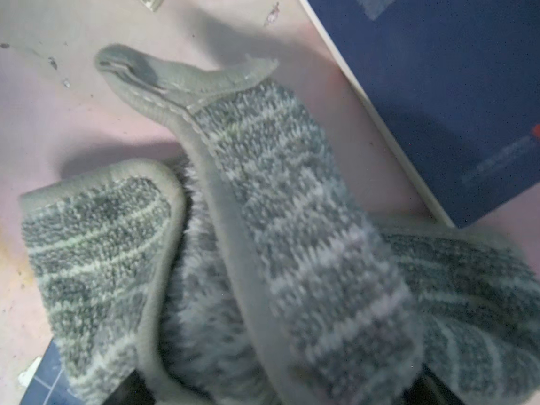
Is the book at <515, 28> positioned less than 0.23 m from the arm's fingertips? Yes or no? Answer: Yes.
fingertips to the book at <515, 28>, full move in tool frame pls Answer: Right by 0.080 m, up by 0.086 m and forward by 0.052 m.
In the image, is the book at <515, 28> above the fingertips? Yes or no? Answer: Yes.
